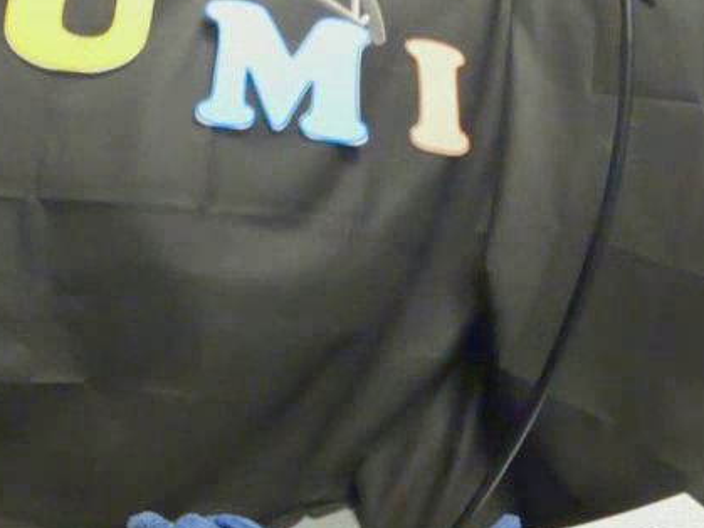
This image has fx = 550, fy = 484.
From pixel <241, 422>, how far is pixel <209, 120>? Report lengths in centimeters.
roughly 68.0 centimeters
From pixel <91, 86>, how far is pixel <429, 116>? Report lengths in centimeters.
roughly 67.4 centimeters
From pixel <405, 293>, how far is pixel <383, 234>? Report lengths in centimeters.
roughly 17.3 centimeters
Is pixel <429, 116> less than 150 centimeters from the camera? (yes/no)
yes
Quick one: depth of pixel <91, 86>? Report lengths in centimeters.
roughly 79.3 centimeters
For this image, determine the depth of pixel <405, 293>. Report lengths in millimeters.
roughly 1199 millimeters
